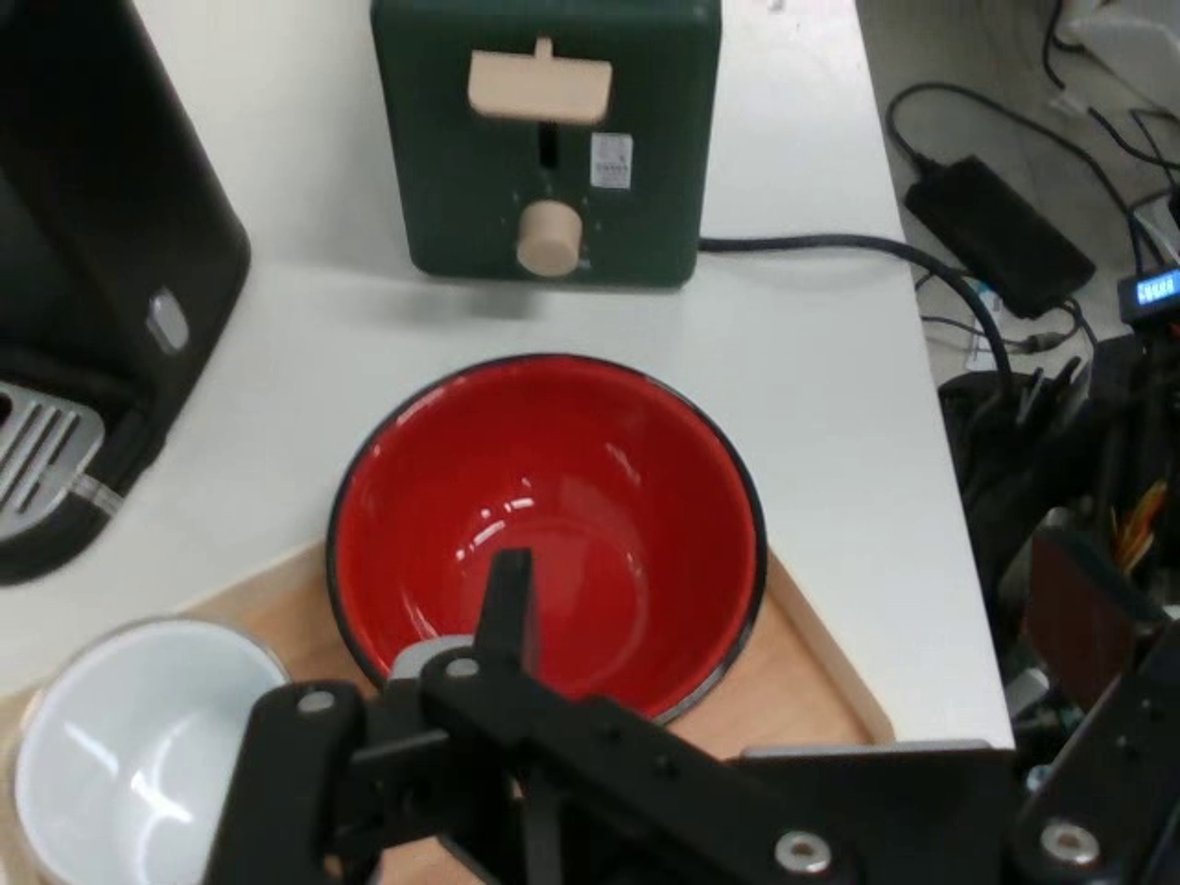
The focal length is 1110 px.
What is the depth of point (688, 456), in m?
0.426
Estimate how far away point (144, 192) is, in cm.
43.3
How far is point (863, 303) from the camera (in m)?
0.533
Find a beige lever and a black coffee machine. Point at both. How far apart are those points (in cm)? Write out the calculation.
Beige lever: pixel (539, 87), depth: about 39.3 cm
Black coffee machine: pixel (124, 249), depth: about 42.5 cm
Offset in the image plane: about 16.6 cm
Depth offset = 42.5 - 39.3 = 3.2 cm
Straight-line distance = sqrt(offset in the image plane^2 + depth offset^2) = sqrt(16.6^2 + 3.2^2) = 16.9 cm
